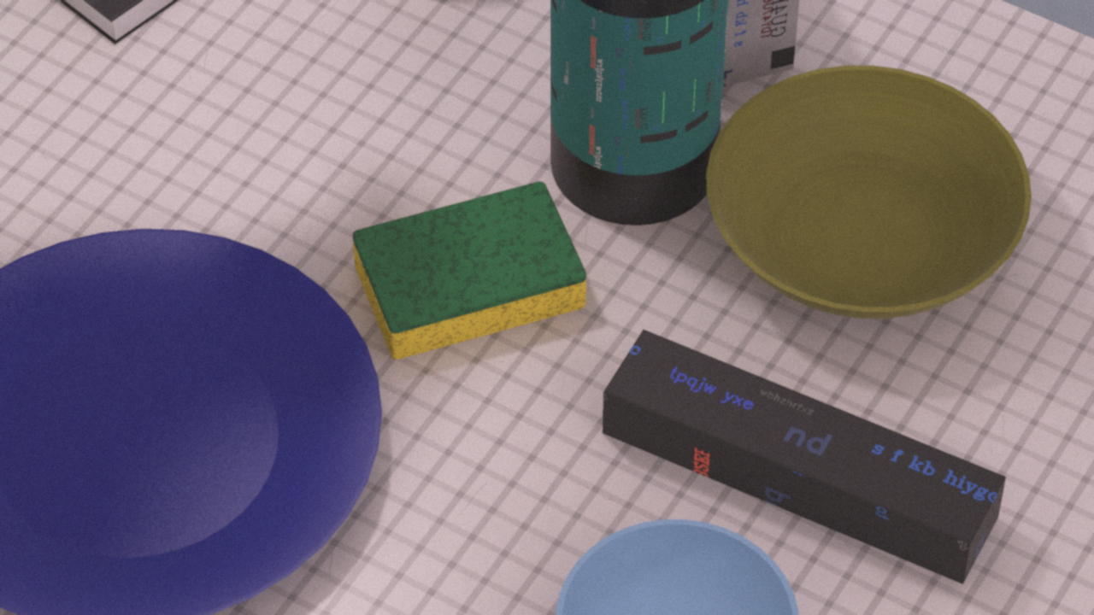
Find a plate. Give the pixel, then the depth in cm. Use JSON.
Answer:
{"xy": [172, 424], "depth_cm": 157.5}

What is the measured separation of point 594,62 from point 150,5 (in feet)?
0.978

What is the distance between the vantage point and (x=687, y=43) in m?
1.559

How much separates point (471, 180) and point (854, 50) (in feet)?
0.739

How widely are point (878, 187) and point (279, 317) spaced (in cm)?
32.0

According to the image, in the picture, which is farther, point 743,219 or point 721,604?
point 743,219

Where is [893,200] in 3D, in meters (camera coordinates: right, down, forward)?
(0.180, -0.056, 1.663)

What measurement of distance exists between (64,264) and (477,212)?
0.210 metres

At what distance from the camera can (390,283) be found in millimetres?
1599

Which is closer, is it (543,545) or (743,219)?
(543,545)

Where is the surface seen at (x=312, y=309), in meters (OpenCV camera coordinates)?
(-0.117, 0.001, 1.602)

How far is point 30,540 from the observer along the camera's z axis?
1.530 metres

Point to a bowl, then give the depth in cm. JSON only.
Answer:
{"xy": [868, 190], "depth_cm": 166.7}

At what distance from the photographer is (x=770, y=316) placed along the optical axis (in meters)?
1.621

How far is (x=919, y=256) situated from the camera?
1640 millimetres

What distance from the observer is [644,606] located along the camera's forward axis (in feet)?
4.950

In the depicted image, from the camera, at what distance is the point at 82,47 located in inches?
68.34

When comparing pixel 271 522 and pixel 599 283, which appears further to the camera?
pixel 599 283

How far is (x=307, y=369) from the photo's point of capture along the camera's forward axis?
1.587m
